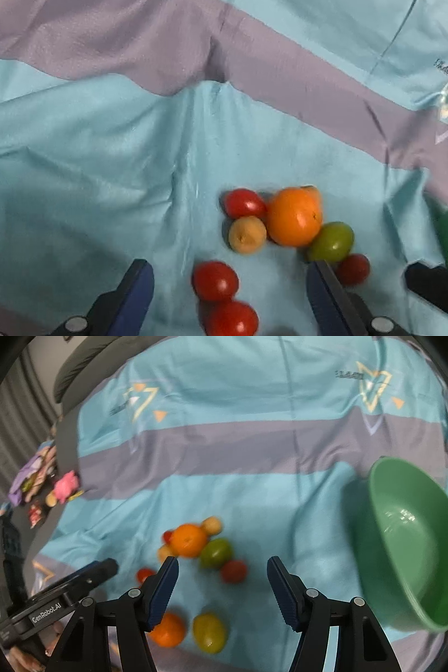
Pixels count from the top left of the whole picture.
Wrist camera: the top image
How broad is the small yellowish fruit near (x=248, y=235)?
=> 2.7 cm
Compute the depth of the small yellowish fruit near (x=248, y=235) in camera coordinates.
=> 19.7 cm
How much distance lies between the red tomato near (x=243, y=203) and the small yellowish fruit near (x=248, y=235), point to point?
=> 2.5 cm
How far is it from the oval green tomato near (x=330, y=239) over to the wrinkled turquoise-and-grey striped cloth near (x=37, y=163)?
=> 21.9 cm
